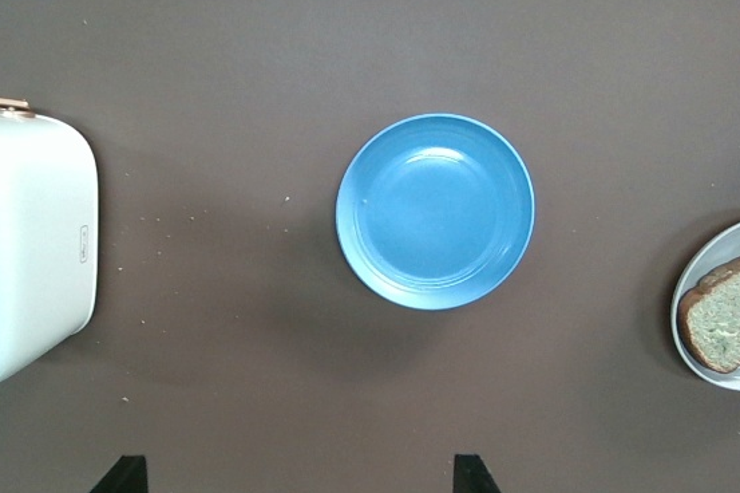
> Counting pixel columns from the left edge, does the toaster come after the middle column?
No.
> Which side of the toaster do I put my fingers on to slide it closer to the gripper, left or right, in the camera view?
Left.
